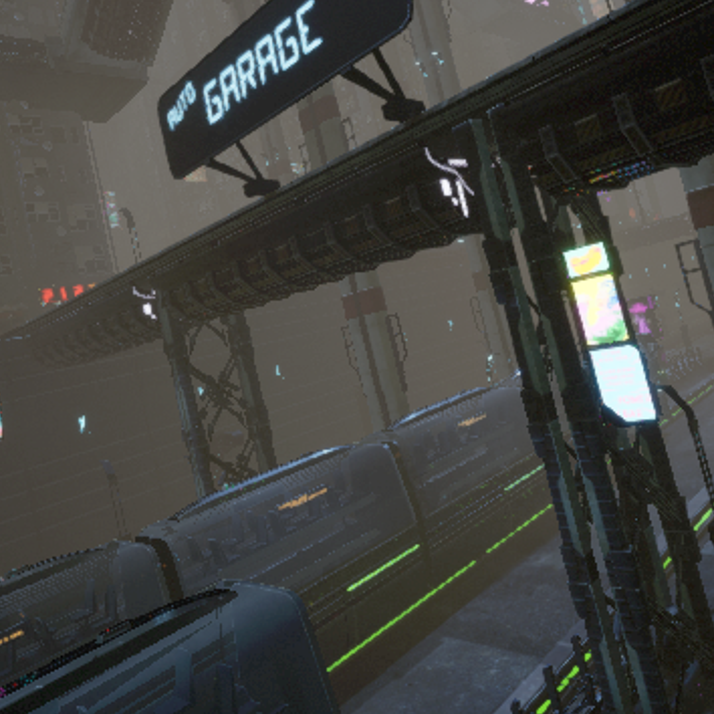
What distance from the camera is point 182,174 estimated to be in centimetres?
1453

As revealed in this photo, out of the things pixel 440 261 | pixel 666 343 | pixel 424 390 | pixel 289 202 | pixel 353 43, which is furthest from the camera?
pixel 666 343

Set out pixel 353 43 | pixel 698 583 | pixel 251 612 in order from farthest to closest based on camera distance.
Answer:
pixel 698 583 → pixel 251 612 → pixel 353 43

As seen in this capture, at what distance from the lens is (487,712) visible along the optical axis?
55.1ft

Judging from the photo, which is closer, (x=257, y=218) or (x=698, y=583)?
(x=698, y=583)

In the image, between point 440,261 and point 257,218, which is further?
point 440,261

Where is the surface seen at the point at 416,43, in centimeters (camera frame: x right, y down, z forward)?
(353, -1873, 3618)

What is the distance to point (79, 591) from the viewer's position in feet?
102

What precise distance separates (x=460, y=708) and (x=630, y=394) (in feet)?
33.5

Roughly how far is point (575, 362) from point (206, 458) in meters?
13.8

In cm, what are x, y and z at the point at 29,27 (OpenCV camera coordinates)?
(-2239, -2259, 4166)

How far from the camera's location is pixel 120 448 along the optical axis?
33365 millimetres

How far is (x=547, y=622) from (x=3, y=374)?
81.8 feet

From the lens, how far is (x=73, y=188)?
44.0 meters

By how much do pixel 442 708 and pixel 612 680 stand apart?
20.1 feet

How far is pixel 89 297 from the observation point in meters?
24.6

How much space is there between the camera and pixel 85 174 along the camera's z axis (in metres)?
45.1

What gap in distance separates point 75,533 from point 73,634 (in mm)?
16882

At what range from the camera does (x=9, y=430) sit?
30.2 m

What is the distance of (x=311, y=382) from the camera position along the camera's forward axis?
42686mm

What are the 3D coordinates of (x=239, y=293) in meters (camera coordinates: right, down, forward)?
(-3.39, -1.93, 18.52)

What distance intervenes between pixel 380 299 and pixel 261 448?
28.5ft

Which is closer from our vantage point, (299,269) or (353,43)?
(353,43)
